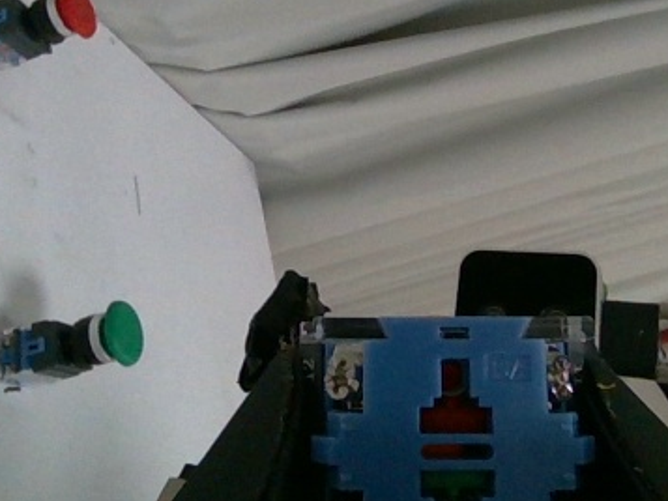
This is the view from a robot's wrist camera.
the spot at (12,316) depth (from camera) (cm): 46.1
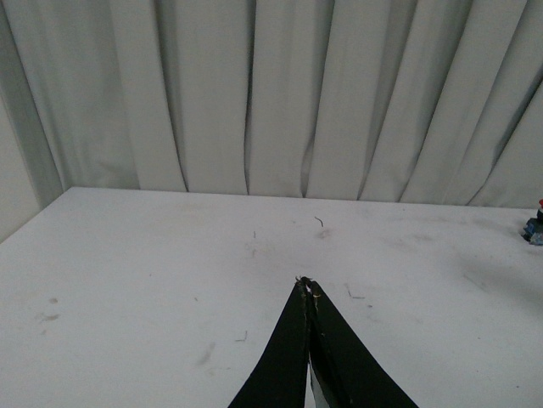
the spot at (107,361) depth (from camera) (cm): 36.7
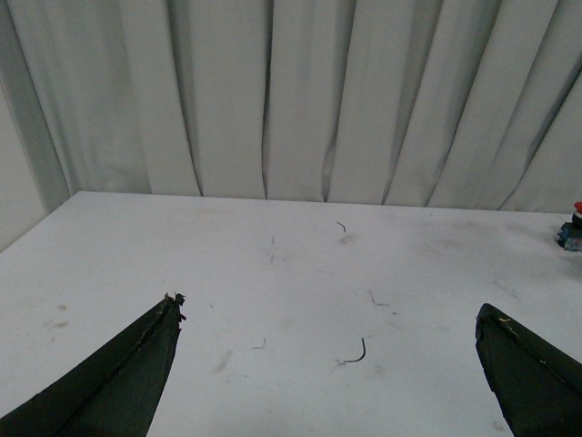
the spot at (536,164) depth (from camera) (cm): 63.6
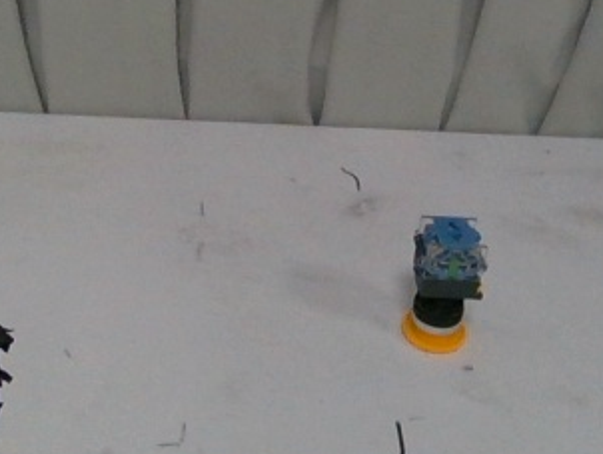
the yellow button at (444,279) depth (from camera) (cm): 45.8
